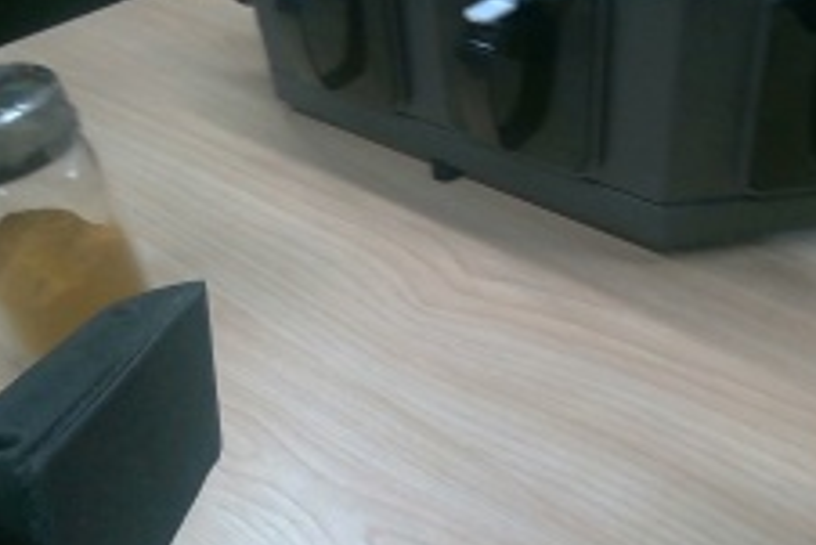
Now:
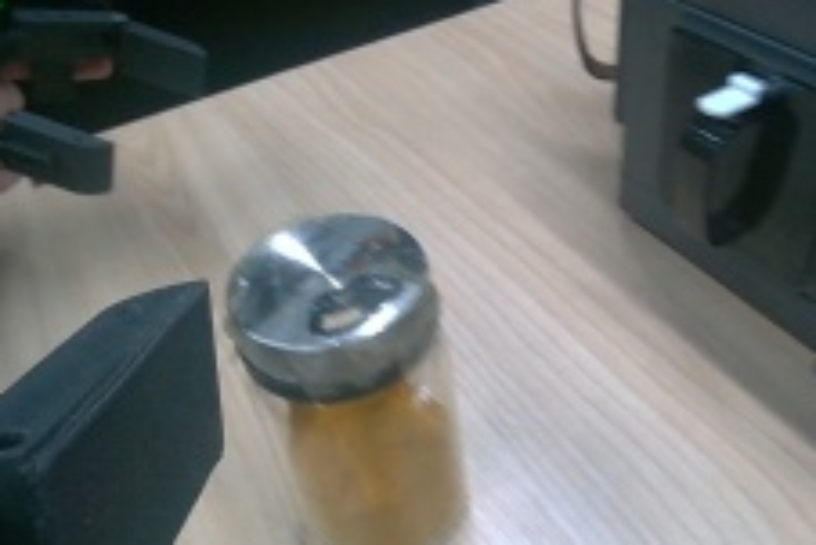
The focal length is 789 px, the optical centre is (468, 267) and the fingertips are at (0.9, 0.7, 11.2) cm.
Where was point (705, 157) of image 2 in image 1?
[294, 12]
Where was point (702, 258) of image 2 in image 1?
[339, 118]
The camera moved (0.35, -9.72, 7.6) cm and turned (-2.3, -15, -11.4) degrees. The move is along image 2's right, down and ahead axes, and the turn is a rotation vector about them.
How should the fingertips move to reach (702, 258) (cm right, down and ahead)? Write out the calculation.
In image 1: (339, 118)
Lens distortion: small
Without the rotation = (339, 118) rotated by (2.3, 15, 11.4) degrees = (581, 83)
Parallax in y = 83 - 258 = -175 px
Pixels from centre = 83 - 267 = -184 px
Depth = (focal length × move down - pixels from centre × move ahead) / parallax = (789 × (-9.72) - (-184) × 7.6) / (-175) = (-7669.08 - (-1398.4)) / (-175) = -6270.68 / (-175) = 35.8 cm
Right of the camera = (x - centre x) × depth / focal length = (702 - 468) × 35.8 / 789 = 10.6 cm
Down from the camera = (y - centre y) × depth / focal length = (258 - 267) × 35.8 / 789 = -0.4 cm
From the fingertips = (right, down, depth) - fingertips = (10.6, -0.4, 35.8) - (0.9, 0.7, 11.2) = (9.7, -1.1, 24.6) cm
Would closing now pinch that exact spot? no
